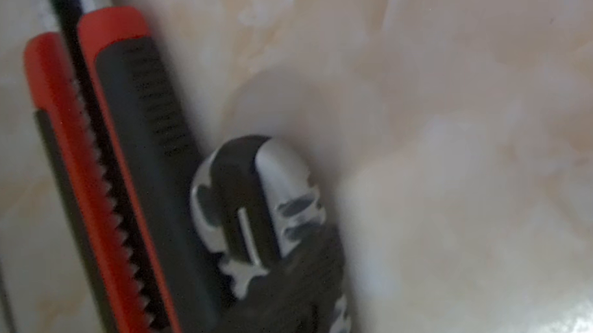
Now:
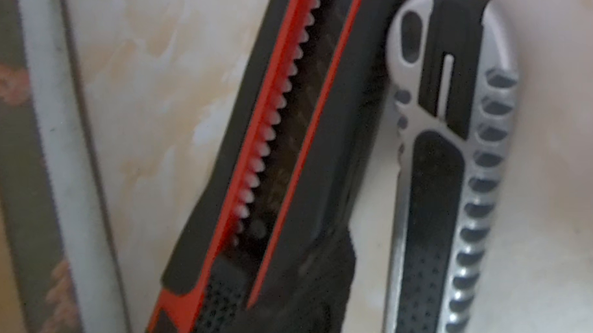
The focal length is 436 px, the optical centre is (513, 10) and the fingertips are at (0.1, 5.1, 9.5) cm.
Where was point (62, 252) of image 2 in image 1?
out of view
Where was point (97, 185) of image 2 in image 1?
[9, 326]
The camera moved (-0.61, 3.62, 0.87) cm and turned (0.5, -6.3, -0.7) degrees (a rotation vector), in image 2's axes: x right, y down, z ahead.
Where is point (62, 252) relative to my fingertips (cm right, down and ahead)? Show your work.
Match in image 1: out of view, so can't triangulate
Estimated depth ≈ 13.9 cm
Right of the camera ≈ -14.4 cm
Down from the camera ≈ 7.2 cm
Offset = (right, down, depth) − fingertips = (-14.4, 7.2, 13.9) − (0.1, 5.1, 9.5) = (-14.5, 2.1, 4.4) cm
Would closing now pinch that exact spot? no
